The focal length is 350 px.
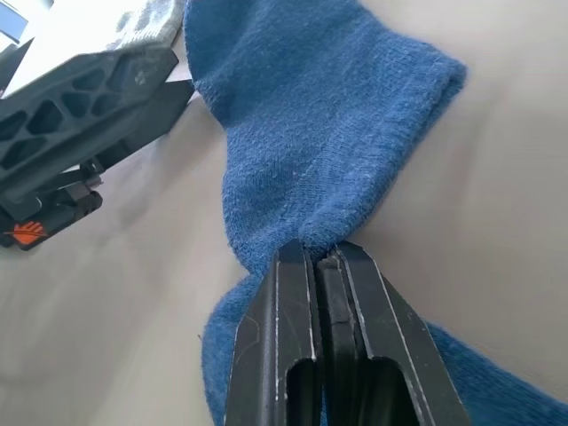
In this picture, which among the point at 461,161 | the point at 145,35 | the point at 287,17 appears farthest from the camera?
the point at 145,35

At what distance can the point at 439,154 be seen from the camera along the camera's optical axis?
0.329 feet

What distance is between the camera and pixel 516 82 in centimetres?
9.9

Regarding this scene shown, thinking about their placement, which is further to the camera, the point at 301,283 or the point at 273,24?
the point at 273,24

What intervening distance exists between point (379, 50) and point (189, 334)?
4.87 inches

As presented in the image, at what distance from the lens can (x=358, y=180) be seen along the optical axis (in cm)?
9.3

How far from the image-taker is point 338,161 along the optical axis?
0.103 meters

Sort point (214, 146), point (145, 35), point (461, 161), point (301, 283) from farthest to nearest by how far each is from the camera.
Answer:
point (145, 35), point (214, 146), point (461, 161), point (301, 283)

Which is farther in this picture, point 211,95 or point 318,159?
point 211,95

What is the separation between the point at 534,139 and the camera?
0.093 meters

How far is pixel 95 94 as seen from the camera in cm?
12.6

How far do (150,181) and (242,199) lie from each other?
3.90 inches

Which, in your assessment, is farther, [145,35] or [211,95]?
[145,35]

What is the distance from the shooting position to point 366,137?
3.91 inches

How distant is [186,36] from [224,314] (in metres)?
0.113

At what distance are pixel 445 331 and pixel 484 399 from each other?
0.60 inches

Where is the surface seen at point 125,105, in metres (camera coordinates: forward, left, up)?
(0.139, 0.062, 0.043)

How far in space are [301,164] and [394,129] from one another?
3.2cm

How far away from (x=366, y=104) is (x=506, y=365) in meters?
0.078

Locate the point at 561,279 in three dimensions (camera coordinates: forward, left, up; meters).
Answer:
(0.081, -0.066, -0.016)

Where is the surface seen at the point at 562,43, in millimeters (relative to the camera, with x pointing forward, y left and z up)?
(97, -80, 48)

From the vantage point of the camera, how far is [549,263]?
0.083m

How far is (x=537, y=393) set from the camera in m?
0.069
